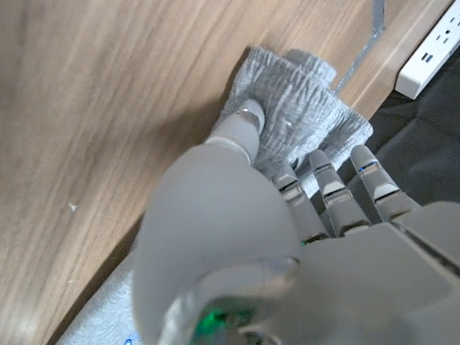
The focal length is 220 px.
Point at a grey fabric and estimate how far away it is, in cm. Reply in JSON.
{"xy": [313, 123], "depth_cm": 12.6}
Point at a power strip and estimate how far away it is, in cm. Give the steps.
Position in the image: (449, 33)
Endpoints: (427, 36), (449, 54)
Apparent span = √((449 - 427)² + (54 - 36)²) = 28 px
Real span ≈ 4.8 cm
Distance = focal length · real span / apparent span = 220 · 4.8 / 28 = 37.7 cm
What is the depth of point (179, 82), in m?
0.12
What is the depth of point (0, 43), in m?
0.07
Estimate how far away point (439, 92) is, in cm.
44.0
